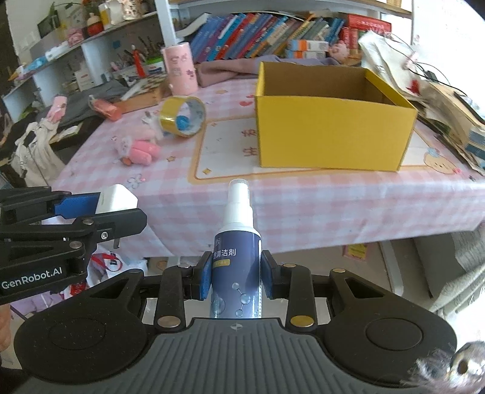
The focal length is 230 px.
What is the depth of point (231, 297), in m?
0.111
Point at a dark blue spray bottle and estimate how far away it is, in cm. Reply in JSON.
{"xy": [236, 261], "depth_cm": 12.0}
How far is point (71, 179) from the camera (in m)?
0.405
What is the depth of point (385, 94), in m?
0.304
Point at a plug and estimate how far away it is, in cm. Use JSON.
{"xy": [117, 198], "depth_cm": 14.4}
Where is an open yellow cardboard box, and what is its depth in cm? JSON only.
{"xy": [330, 118], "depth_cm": 26.2}
